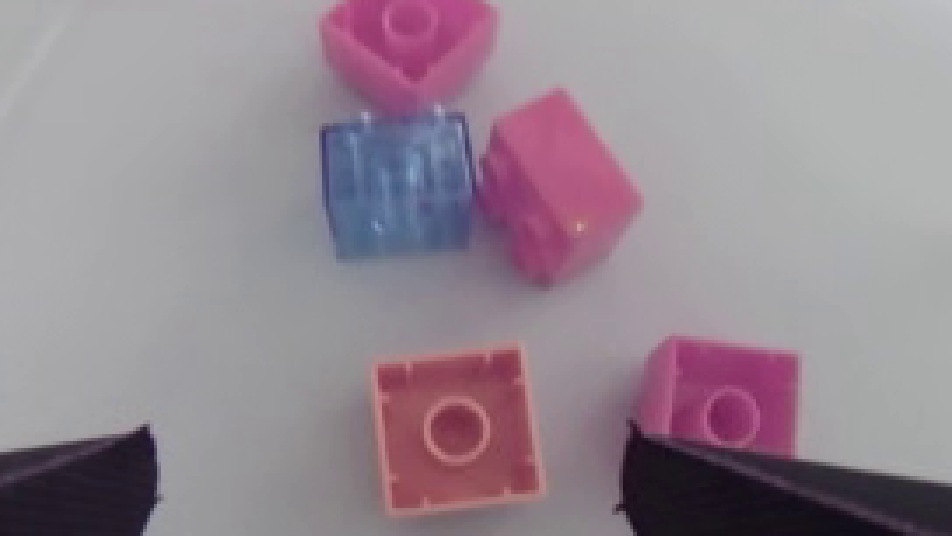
The breadth of the light blue brick seen at [393, 183] is about 3 centimeters.
Measured across, the orange brick seen at [453, 436] comes to 3 centimeters.
distance from the light blue brick seen at [393, 183] to the orange brick seen at [453, 436] is roughly 5 centimeters
